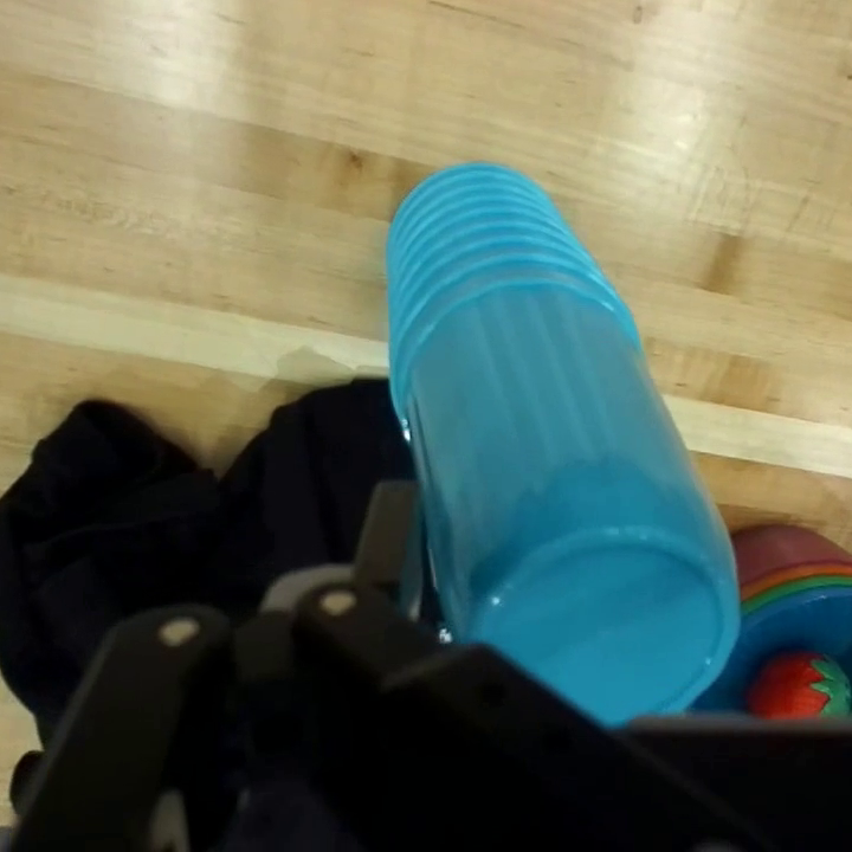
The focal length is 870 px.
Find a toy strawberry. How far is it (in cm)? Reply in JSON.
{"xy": [799, 685], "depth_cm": 41.6}
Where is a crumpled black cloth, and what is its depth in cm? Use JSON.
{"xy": [123, 533], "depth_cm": 33.6}
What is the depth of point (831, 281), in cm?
38.4
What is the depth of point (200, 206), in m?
0.34
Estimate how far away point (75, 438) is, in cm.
35.3
